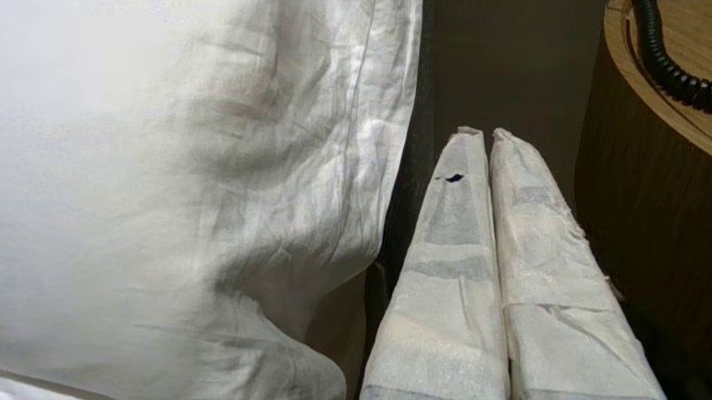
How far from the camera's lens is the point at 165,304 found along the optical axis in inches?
9.80

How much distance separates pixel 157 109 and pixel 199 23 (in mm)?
55

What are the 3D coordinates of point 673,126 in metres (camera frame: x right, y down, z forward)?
(0.188, -0.043, 0.331)

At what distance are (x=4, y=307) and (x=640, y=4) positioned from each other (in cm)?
41.9

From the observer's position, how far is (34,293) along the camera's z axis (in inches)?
9.89

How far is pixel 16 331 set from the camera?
0.25 metres

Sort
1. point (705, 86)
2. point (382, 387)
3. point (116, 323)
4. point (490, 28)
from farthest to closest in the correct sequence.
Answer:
point (490, 28) > point (705, 86) > point (116, 323) > point (382, 387)

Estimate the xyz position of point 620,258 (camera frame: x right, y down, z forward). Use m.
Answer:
(0.201, 0.045, 0.433)

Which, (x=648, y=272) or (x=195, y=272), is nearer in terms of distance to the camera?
(x=195, y=272)

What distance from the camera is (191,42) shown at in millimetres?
296

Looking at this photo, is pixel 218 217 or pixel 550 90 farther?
pixel 550 90

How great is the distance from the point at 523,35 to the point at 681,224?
1.378ft

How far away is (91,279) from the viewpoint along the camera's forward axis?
249mm

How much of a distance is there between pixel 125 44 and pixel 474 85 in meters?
0.56

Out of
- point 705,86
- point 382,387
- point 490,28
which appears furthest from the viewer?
point 490,28

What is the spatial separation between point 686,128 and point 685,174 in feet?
0.09

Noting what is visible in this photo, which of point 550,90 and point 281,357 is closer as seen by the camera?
point 281,357

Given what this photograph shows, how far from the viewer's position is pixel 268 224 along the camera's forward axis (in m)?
0.29

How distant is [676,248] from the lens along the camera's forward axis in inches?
14.56

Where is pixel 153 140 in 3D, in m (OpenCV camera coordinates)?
(-0.084, -0.025, 0.268)

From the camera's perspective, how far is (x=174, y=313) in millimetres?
249

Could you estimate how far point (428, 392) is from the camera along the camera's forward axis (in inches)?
2.90
